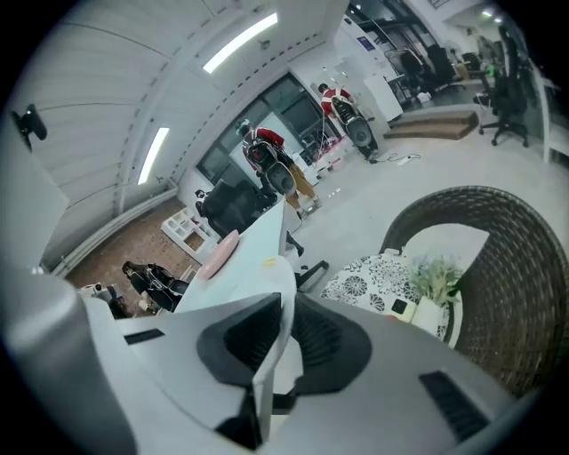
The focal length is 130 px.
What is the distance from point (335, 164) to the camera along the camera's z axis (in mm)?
2651

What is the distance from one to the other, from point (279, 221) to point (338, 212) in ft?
4.873

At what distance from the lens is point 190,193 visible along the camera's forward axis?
3.461 metres

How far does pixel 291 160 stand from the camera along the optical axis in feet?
5.735

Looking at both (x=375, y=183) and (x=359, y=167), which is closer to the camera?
(x=375, y=183)

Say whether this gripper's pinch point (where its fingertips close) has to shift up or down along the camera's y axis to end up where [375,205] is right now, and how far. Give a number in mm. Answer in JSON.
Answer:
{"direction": "up", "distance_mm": 285}

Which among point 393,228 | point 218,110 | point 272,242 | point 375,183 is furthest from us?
point 218,110

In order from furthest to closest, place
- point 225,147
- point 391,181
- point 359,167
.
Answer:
point 225,147 → point 359,167 → point 391,181

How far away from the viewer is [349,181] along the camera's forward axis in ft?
6.527

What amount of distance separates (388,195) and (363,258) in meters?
1.165

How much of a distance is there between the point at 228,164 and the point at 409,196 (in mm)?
4008

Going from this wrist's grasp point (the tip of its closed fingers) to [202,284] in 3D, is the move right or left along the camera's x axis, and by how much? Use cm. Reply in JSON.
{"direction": "left", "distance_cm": 32.8}

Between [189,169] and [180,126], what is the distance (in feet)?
4.819

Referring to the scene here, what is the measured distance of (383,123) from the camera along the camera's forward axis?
2.061 m

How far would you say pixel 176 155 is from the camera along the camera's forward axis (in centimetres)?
258.1

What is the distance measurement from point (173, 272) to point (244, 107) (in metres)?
4.283

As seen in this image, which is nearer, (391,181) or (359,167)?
(391,181)

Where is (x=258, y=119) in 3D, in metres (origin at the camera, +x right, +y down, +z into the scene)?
(-0.754, -2.756, 2.833)

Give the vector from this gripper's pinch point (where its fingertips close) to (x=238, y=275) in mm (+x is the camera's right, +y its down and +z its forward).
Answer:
(-105, 57, 180)

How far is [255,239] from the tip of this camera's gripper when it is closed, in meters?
0.286

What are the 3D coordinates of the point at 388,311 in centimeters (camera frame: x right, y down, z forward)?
(29.3, 24.3, 29.7)

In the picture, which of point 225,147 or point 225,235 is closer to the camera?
point 225,235

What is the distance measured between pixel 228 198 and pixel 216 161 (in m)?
3.334

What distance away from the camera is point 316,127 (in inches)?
113.86

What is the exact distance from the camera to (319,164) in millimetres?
2894

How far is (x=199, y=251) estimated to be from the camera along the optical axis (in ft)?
9.331

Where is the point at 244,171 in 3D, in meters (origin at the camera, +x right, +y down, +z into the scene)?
(-1.225, -1.584, 3.488)
